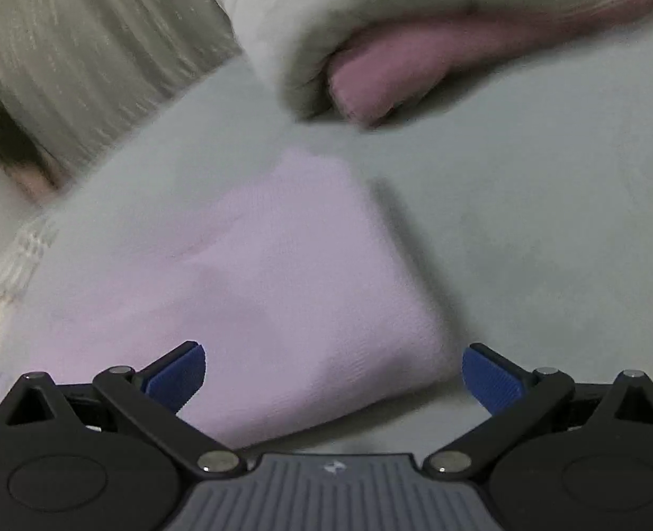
| pixel (383, 306) depth from viewpoint | 0.186 m |
| farther of pixel (173, 138) and pixel (468, 268) | pixel (173, 138) |
| pixel (560, 6) camera depth | 0.292 m |
| measured depth of pixel (504, 320) | 0.185 m |
| depth to pixel (482, 0) | 0.305 m |
